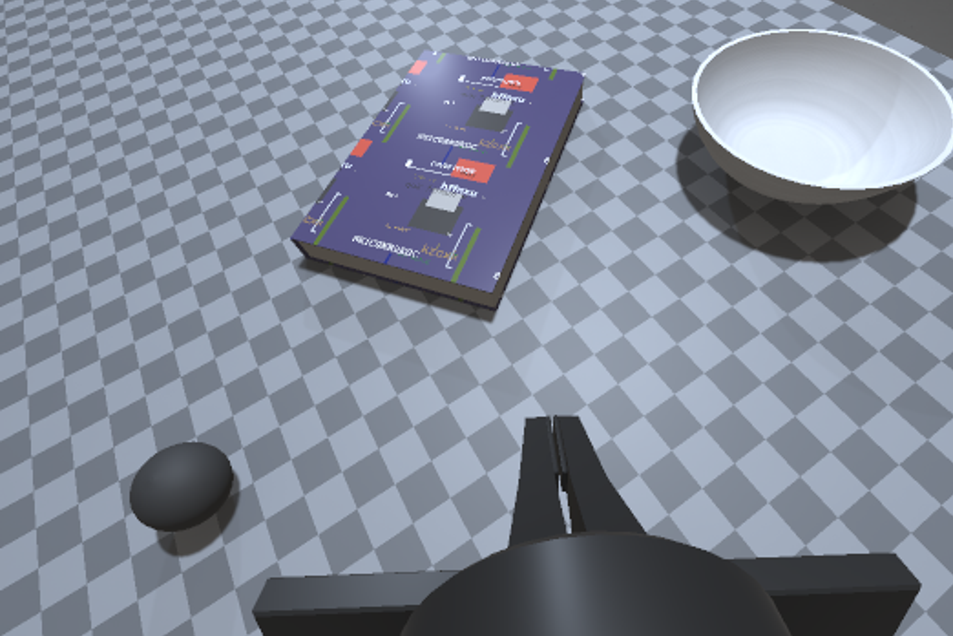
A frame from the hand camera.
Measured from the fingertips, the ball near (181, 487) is 18 centimeters away.
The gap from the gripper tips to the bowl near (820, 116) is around 33 centimeters.
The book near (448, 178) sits 22 centimeters from the gripper's fingertips.
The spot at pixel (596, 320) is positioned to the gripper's right.
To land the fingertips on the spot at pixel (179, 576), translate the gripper 17 centimeters to the left, 13 centimeters down and 5 centimeters forward.
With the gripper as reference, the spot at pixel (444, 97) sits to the left.
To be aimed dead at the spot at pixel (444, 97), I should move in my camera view up.
